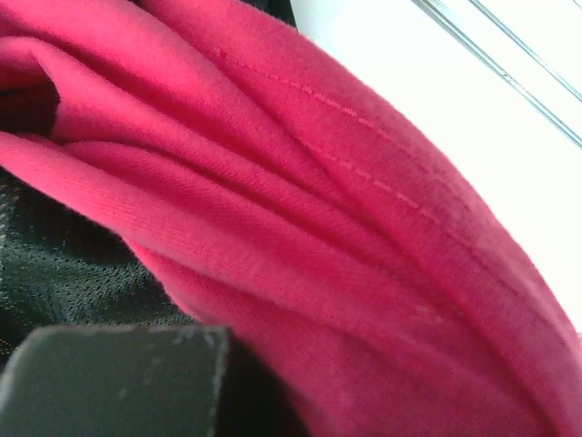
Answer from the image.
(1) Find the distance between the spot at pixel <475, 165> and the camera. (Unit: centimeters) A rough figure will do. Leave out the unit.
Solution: 22
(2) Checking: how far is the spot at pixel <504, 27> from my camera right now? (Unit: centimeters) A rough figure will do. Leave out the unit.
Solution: 19
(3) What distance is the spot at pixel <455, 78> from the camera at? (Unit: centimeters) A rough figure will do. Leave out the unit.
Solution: 19
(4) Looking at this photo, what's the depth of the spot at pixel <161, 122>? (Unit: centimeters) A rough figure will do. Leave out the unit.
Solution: 7
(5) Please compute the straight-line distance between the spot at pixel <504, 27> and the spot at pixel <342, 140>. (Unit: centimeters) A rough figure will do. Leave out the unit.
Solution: 19
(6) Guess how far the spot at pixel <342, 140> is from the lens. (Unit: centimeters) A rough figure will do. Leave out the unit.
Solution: 7
